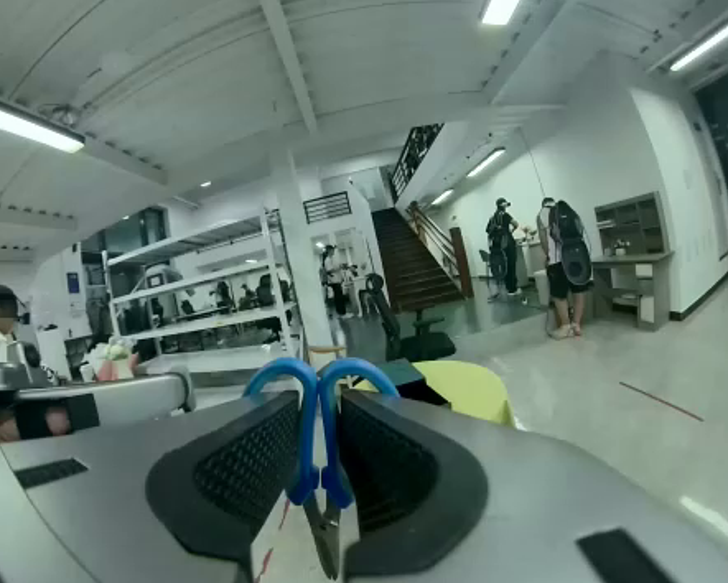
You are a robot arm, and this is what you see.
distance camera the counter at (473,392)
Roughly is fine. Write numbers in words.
Three feet.
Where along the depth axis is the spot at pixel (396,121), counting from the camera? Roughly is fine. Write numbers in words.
Seven feet.
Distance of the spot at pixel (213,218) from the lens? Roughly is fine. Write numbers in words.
Eighteen feet.
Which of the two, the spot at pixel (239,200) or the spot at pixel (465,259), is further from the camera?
The spot at pixel (239,200).
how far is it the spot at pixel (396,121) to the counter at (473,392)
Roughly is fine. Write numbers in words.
Eight feet.
